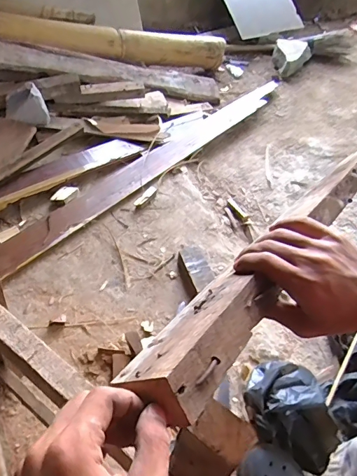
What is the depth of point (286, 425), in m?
0.702
